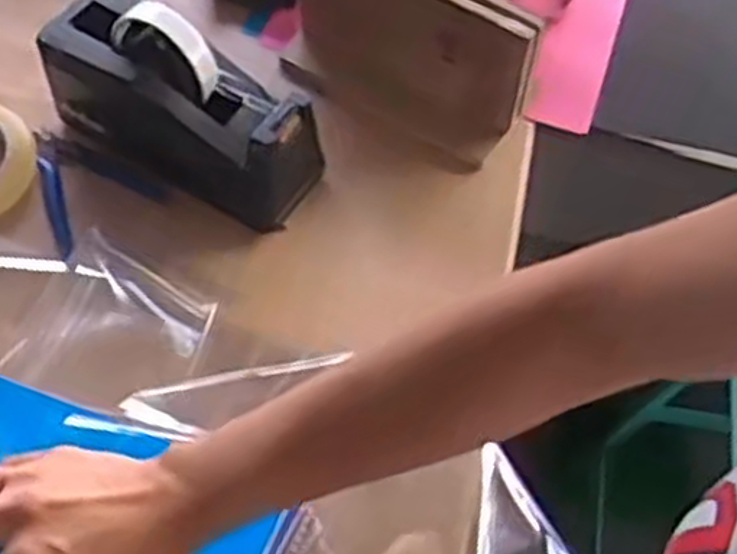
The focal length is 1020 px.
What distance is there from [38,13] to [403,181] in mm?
365

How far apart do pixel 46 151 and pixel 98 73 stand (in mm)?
101

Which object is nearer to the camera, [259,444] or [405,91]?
[259,444]

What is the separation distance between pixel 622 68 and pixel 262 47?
51.5 cm

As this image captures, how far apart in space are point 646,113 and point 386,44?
0.559m

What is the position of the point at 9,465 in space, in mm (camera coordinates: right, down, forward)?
(-171, 89, 482)

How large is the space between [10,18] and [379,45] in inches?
12.73

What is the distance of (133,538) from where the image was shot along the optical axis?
1.525 ft

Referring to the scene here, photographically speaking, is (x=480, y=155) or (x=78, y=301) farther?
(x=480, y=155)

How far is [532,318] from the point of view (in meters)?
0.457

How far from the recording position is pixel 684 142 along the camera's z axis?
52.04 inches

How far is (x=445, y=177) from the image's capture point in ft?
2.649

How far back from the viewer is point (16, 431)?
603 mm

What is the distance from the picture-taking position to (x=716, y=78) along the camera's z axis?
47.90 inches

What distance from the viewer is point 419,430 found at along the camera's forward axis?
486 millimetres

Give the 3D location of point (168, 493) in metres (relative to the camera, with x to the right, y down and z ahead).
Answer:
(-0.094, 0.102, 0.478)

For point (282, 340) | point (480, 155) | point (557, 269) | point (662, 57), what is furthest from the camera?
point (662, 57)

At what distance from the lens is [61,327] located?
0.738 m

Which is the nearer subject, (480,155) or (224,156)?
(224,156)

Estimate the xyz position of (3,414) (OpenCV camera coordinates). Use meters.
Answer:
(-0.217, 0.082, 0.605)

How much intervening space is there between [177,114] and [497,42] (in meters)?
0.243

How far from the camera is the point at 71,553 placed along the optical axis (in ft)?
1.496

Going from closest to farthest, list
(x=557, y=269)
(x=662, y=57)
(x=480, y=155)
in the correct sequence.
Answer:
(x=557, y=269) → (x=480, y=155) → (x=662, y=57)
